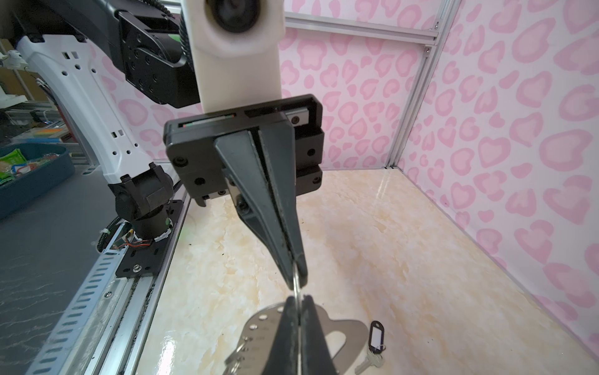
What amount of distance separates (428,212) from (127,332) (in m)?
0.71

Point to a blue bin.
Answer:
(32, 175)

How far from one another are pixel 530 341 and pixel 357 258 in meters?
0.30

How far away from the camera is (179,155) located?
0.385 feet

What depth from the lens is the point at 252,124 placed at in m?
0.12

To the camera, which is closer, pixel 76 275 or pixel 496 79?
pixel 76 275

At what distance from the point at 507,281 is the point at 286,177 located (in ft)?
1.96

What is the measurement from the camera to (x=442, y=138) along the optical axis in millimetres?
647

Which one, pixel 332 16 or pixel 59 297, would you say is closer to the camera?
pixel 59 297

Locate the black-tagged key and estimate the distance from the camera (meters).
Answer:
[376, 337], 0.337 meters

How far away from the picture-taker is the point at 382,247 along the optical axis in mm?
492

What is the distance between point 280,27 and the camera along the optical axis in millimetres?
96

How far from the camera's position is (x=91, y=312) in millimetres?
332

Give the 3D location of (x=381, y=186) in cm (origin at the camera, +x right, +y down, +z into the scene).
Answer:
(27.5, -0.6, 69.3)

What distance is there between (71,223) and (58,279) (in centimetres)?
14.2

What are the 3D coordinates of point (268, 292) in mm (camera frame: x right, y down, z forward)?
(-54, 178, 385)

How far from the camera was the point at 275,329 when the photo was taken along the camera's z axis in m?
0.10

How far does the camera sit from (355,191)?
2.171 ft

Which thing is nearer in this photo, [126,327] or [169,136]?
[169,136]
